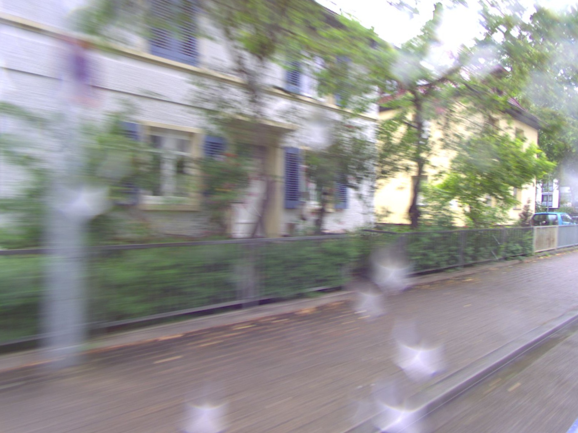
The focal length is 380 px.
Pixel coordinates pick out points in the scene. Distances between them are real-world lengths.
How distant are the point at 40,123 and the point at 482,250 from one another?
9.61 m

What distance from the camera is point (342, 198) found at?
11.6m

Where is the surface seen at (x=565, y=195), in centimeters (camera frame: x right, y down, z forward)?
(4493, -332, 6013)

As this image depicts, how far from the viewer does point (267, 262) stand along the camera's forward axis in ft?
16.9

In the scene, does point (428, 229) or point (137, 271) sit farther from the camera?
point (428, 229)

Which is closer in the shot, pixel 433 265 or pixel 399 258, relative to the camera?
pixel 399 258

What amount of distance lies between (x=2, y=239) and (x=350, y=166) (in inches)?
245

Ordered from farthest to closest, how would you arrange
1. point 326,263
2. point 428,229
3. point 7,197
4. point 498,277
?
point 498,277 > point 428,229 > point 7,197 > point 326,263

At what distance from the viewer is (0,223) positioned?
6.40 metres

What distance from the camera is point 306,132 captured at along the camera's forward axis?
695 cm

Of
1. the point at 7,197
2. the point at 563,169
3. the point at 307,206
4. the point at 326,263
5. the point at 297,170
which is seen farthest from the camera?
the point at 563,169

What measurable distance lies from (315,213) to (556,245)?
9.07 metres

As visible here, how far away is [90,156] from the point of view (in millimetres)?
4665

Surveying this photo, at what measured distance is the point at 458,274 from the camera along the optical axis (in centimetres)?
826

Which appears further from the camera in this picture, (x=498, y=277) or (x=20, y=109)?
(x=498, y=277)

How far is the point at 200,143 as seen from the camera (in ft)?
28.2

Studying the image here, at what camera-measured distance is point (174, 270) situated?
175 inches

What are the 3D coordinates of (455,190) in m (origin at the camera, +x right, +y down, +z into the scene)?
(4.94, -0.74, 11.05)

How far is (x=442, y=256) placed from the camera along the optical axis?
26.3 ft

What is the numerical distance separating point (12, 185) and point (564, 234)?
1617 cm

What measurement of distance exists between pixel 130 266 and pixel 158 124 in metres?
4.46

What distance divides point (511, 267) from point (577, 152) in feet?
87.4

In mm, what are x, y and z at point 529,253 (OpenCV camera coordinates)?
(7351, 1096, 11357)
